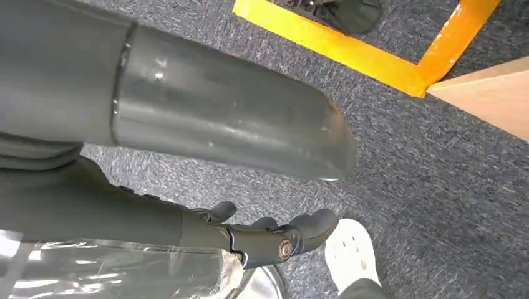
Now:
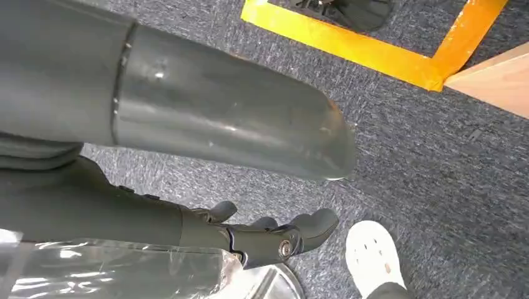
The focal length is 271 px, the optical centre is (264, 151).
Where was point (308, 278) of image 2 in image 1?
[288, 272]
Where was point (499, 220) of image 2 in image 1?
[469, 223]
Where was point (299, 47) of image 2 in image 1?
[289, 45]
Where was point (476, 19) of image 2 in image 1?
[460, 30]
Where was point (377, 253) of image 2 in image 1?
[354, 250]
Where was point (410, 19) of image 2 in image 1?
[398, 25]
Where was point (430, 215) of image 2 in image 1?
[407, 216]
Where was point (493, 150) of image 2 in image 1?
[468, 157]
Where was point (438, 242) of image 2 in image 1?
[412, 242]
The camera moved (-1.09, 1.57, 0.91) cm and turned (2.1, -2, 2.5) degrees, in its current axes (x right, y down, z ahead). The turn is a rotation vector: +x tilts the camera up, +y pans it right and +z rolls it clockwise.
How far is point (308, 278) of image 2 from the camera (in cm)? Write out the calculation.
Match in image 1: (288, 272)
Lens distortion: small
With the camera's turn undone = (288, 272) rotated by (-2.1, 2, -2.5) degrees = (304, 283)
Parallax in y = 283 − 278 = 5 px, too small to triangulate
Depth by eye ≈ 74.2 cm
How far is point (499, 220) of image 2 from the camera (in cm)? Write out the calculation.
Match in image 1: (469, 223)
Lens distortion: small
With the camera's turn undone = (469, 223) rotated by (-2.1, 2, -2.5) degrees = (490, 226)
Parallax in x = 490 − 499 = -9 px, too small to triangulate
Depth by eye ≈ 55.2 cm
